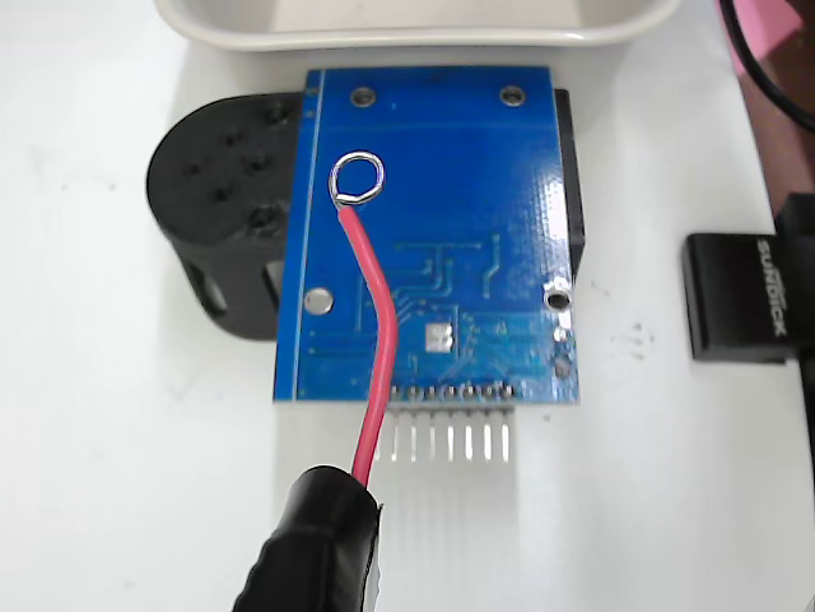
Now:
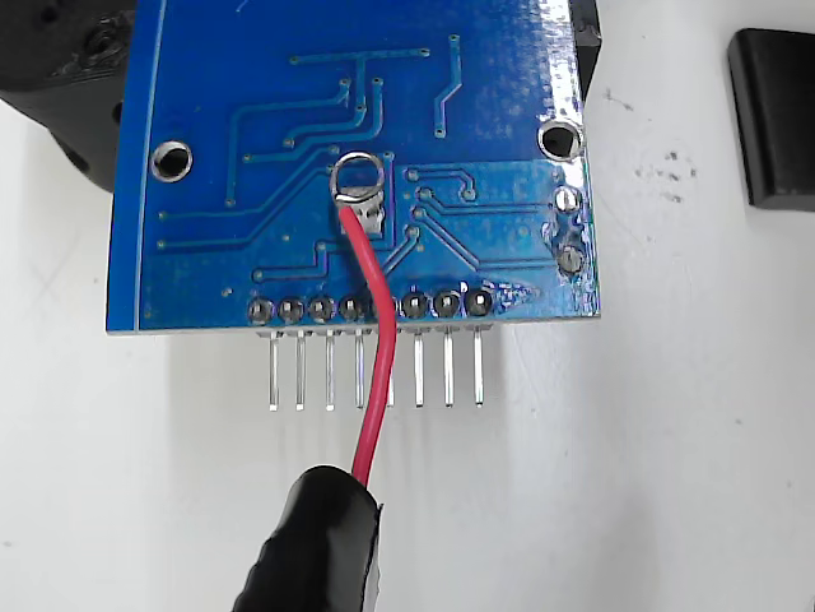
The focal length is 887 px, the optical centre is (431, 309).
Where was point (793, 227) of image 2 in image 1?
[724, 374]
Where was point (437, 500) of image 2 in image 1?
[467, 556]
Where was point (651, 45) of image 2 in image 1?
[626, 249]
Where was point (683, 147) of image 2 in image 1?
[645, 320]
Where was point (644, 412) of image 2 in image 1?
[614, 499]
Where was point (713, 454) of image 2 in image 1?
[663, 528]
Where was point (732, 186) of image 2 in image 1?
[680, 347]
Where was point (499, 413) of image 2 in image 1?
[512, 499]
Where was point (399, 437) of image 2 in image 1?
[442, 514]
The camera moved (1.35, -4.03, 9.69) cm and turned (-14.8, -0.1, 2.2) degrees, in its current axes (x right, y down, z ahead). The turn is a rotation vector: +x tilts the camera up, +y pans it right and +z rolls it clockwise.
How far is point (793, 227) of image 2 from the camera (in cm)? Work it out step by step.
Match in image 1: (724, 374)
Lens distortion: too large to triangulate
Depth ~ 22.1 cm
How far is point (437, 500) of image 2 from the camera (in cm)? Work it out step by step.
Match in image 1: (467, 556)
Lens distortion: too large to triangulate
Depth ~ 21.5 cm
